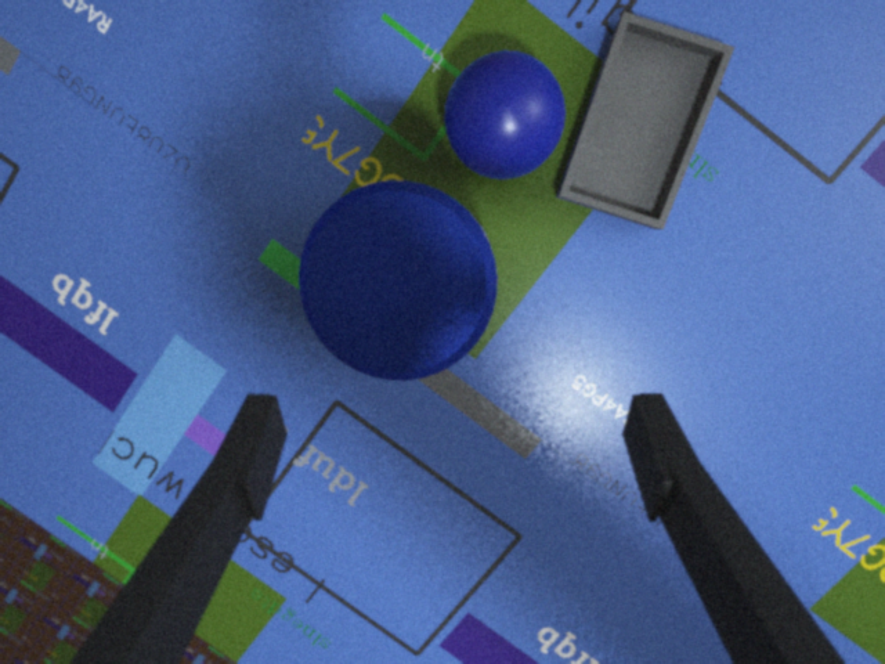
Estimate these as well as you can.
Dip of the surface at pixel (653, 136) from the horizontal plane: 0 deg
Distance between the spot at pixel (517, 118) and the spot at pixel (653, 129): 0.089 m
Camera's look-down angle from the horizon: 79 deg
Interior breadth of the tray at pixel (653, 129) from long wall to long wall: 0.048 m
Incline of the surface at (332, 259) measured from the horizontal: 0 deg
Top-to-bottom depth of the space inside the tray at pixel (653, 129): 0.011 m
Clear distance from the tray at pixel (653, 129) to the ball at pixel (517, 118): 0.013 m
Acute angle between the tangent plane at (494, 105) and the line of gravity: 80 deg
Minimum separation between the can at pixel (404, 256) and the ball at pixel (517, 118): 0.018 m
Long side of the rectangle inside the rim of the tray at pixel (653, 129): 0.082 m
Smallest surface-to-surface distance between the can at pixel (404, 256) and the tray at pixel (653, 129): 0.042 m
